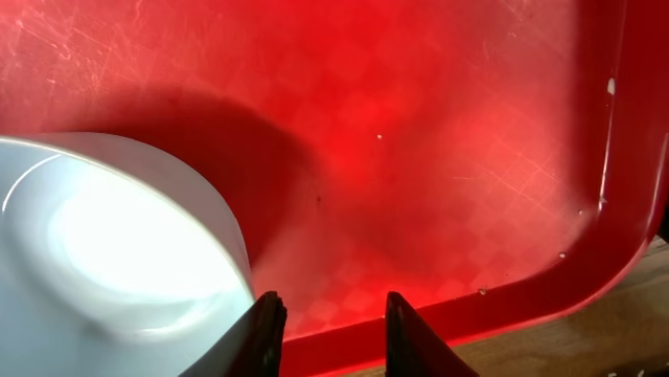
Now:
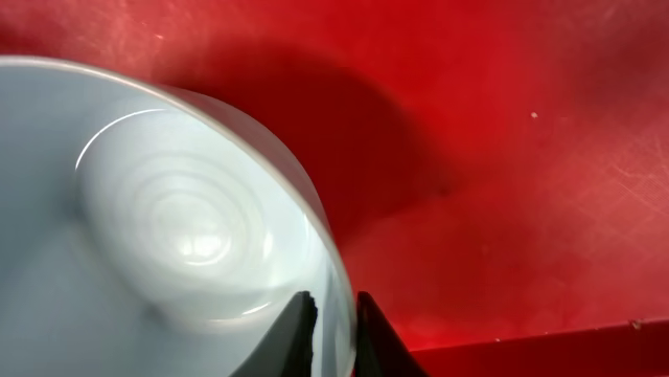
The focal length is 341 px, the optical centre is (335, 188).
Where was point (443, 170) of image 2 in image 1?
[315, 182]
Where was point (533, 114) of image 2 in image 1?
[379, 136]
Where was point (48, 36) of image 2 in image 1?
out of view
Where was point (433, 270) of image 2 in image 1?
[319, 264]
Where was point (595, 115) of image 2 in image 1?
[424, 134]
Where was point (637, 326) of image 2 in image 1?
[483, 292]
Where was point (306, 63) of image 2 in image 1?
[188, 101]
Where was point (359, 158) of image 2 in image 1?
[243, 177]
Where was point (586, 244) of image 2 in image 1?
[436, 233]
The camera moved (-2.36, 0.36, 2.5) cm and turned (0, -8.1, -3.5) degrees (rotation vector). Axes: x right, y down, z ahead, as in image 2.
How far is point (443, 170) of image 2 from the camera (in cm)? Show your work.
Same point in image 1: (315, 182)
Lens distortion: small
Without the rotation = (315, 182) rotated by (0, 8.1, 3.5) degrees = (364, 182)
Shift in x = 364 − 443 = -79 px
Pixels from centre = 364 − 335 = 29 px
Depth = (focal length × move right − pixels from centre × move ahead) / shift = (341 × (-2.36) − 29 × 2.5) / (-79) = (-804.76 − 72.5) / (-79) = -877.26 / (-79) = 11.1 cm
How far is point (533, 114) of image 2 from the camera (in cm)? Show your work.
Same point in image 1: (379, 136)
Lens distortion: small
Without the rotation = (379, 136) rotated by (0, 8.1, 3.5) degrees = (432, 139)
Shift in x = 432 − 533 = -101 px
Pixels from centre = 432 − 335 = 97 px
Depth = (focal length × move right − pixels from centre × move ahead) / shift = (341 × (-2.36) − 97 × 2.5) / (-101) = (-804.76 − 242.5) / (-101) = -1047.26 / (-101) = 10.4 cm
